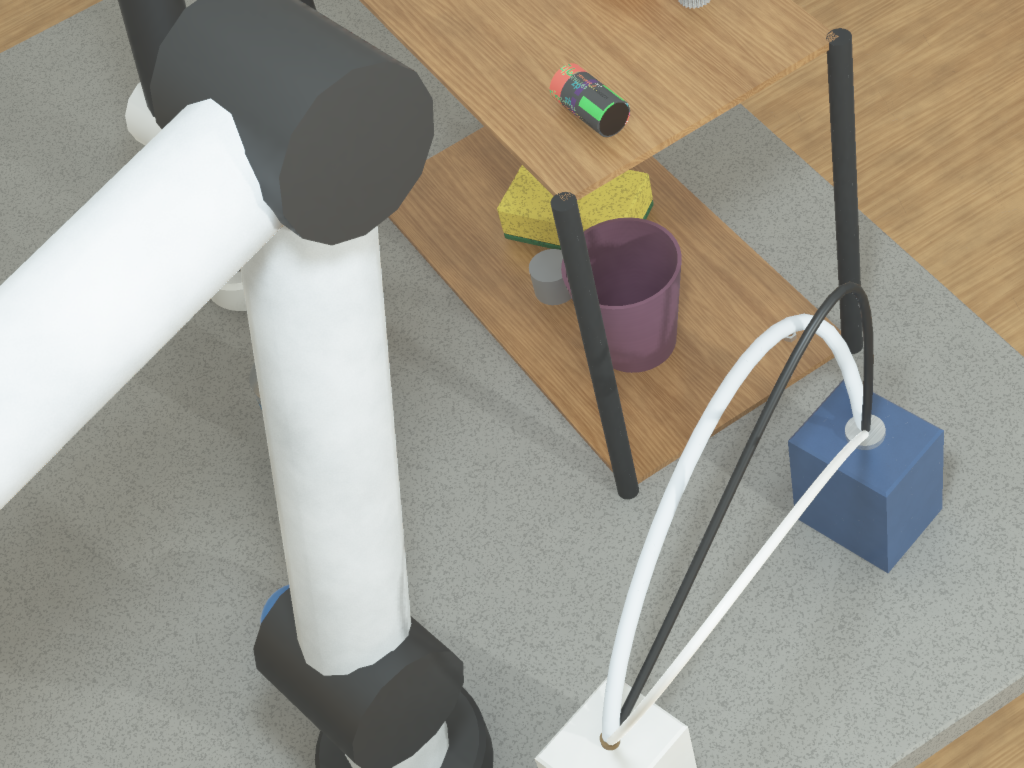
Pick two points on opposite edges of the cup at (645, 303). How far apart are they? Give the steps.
Real size ≈ 11.8 cm
Opposite edges: (627, 218), (658, 365)
Size in the image = √((658 - 627)² + (365 - 218)²) = 150 px
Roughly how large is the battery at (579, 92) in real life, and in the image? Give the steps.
Real size ≈ 5.6 cm
Opposite edges: (555, 73), (623, 126)
Size in the image = √((623 - 555)² + (126 - 73)²) = 86 px
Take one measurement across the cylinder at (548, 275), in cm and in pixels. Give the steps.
Real size ≈ 4.4 cm
Opposite edges: (543, 251), (554, 304)
Size in the image = √((554 - 543)² + (304 - 251)²) = 54 px
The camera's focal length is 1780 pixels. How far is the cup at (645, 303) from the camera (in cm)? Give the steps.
Depth = focal length · real size / size in the image = 1780 · 11.8 / 150 = 140.0 cm
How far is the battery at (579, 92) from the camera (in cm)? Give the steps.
Depth = focal length · real size / size in the image = 1780 · 5.6 / 86 = 115.9 cm
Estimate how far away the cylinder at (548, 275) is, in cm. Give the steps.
Depth = focal length · real size / size in the image = 1780 · 4.4 / 54 = 145.0 cm
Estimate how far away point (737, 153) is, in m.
1.53
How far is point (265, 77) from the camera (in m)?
0.78
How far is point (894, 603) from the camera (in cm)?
123.8
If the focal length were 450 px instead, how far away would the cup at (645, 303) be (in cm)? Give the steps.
Depth = focal length · real size / size in the image = 450 · 11.8 / 150 = 35.4 cm
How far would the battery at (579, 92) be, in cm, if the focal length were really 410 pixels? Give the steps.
Depth = focal length · real size / size in the image = 410 · 5.6 / 86 = 26.7 cm
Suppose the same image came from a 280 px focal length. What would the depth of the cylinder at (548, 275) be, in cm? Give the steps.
Depth = focal length · real size / size in the image = 280 · 4.4 / 54 = 22.8 cm
